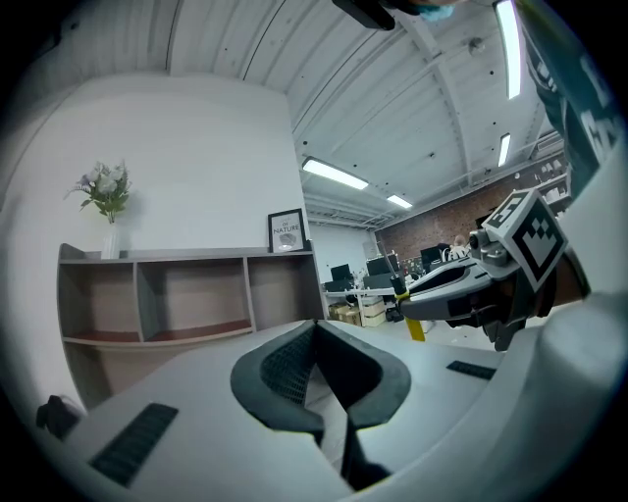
- How far is point (444, 195) from where the picture was taken?
- I'd say 12.2 ft.
- How far is point (399, 215) from where the picture was taken?
- I'd say 15.8 ft.
- How far is point (227, 129) from where the picture was taken?
- I'd say 2.0 ft.
- How far is point (372, 213) from where the picture was taken?
- I'd say 13.8 ft.
- How far is point (368, 308) from where the picture was taken?
- I'd say 9.1 ft.
- How far is point (381, 133) from where the picture was taken?
- I'd say 5.7 ft.
- how far apart point (227, 129) and point (372, 213)
- Looks like 13.9 ft.
